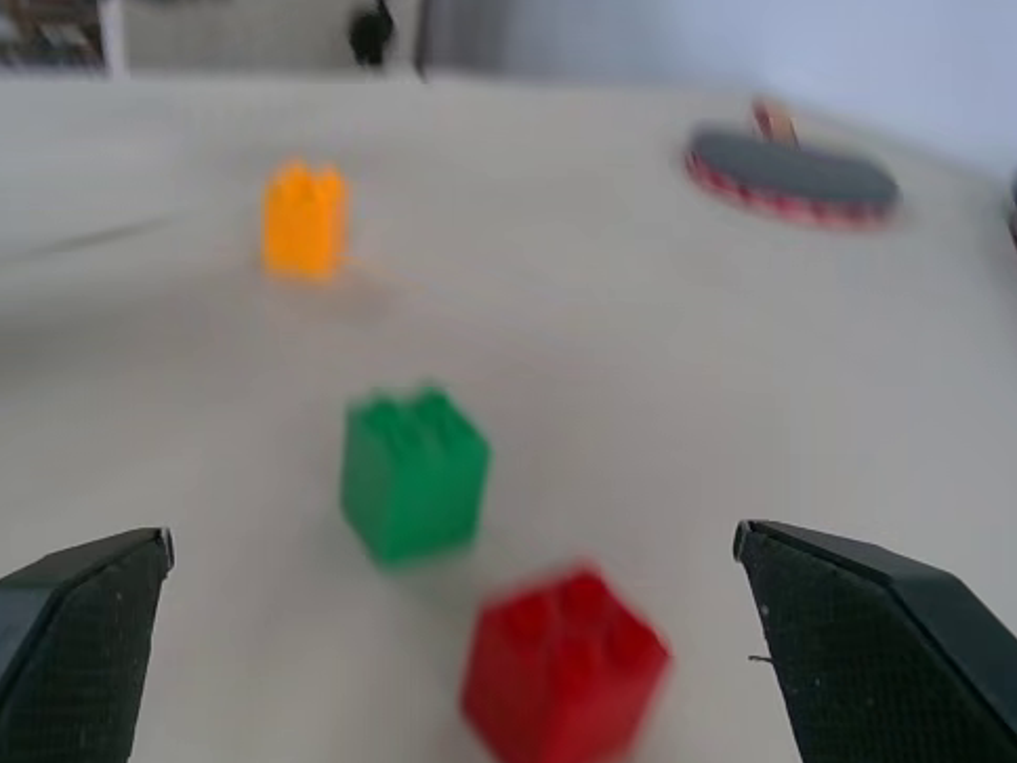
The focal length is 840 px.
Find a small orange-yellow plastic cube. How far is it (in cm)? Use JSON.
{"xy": [303, 198], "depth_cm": 36.2}
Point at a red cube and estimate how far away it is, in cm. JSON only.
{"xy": [566, 671], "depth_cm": 16.9}
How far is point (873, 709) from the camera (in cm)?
7.6
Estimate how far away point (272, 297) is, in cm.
36.1
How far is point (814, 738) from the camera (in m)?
0.086
